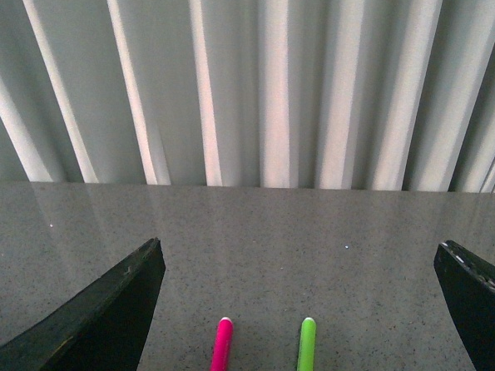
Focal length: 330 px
In the camera image, is it false that the green marker near x=305, y=358 isn't on the pink pen near x=222, y=342's left?
Answer: No.
Drawing a vertical divider line midway between the pink pen near x=222, y=342 and the green marker near x=305, y=358, which side of it is the pink pen near x=222, y=342 on, right or left?
Answer: Left.
